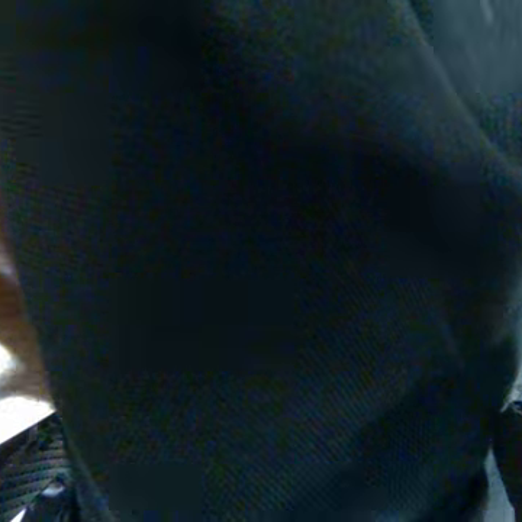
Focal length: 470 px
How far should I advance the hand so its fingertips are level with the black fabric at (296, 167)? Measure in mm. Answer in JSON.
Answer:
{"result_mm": 26}
